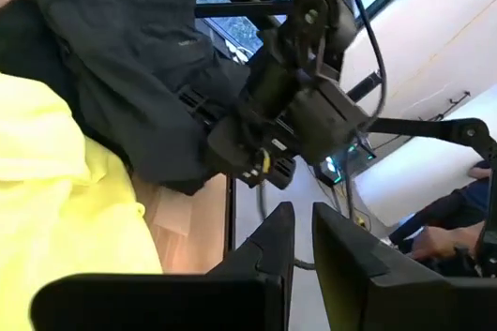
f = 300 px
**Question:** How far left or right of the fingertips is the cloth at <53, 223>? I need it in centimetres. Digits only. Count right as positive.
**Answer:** -18.2

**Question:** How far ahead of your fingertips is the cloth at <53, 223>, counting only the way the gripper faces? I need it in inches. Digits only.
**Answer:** 4.5

